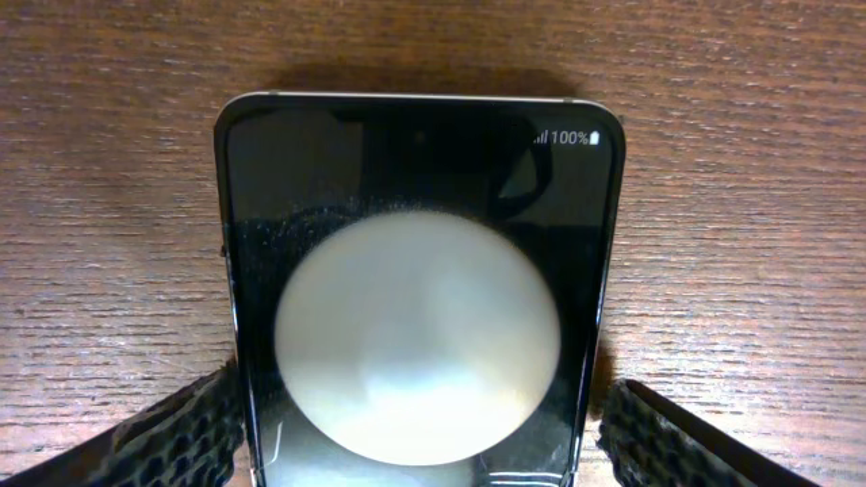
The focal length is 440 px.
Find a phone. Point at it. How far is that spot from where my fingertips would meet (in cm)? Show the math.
Where the fingertips would meet: at (429, 400), depth: about 9.5 cm
Phone: at (334, 160), depth: about 7.6 cm
Forward = object depth - fingertip depth = 7.6 - 9.5 = -1.9 cm
Right of the fingertips: about -1.6 cm
Down from the fingertips: about -4.8 cm
Distance = sqrt(forward^2 + right^2 + down^2) = sqrt((-1.9)^2 + (-1.6)^2 + (-4.8)^2) = 5.4 cm
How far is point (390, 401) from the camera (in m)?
0.081
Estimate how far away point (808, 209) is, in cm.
8.8
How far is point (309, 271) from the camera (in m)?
0.079
